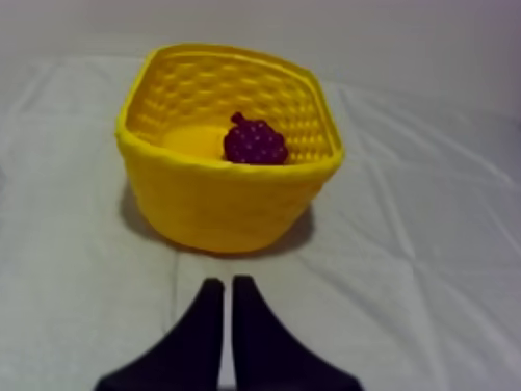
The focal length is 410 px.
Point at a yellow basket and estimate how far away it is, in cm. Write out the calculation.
Position in the image: (216, 208)
Edges: (121, 108), (321, 188)
Apparent size = sqrt((321 - 121)**2 + (188 - 108)**2) = 215 px
True size ~ 16.6 cm
Depth = focal length * true size / apparent size = 410 * 16.6 / 215 = 31.7 cm
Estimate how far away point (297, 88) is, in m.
0.437
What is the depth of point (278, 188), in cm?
28.8
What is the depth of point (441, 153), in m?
0.558
